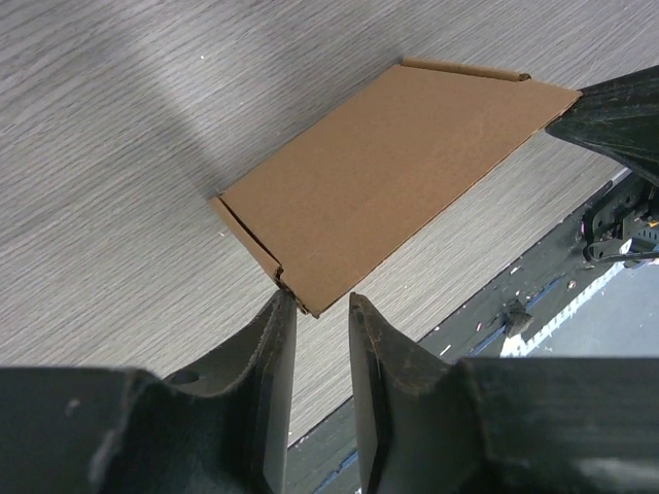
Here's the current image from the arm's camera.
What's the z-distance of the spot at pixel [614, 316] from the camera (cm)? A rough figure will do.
Roughly 49 centimeters from the viewpoint.

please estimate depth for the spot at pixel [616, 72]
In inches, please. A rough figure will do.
It's 13 inches away.

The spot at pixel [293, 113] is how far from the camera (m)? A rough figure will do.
Approximately 0.21 meters.

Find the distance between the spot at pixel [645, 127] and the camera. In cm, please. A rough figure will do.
Somewhere near 14 centimeters.

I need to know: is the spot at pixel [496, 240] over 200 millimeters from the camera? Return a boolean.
true

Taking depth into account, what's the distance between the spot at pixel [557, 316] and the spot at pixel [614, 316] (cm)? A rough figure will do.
Just about 13 centimeters.

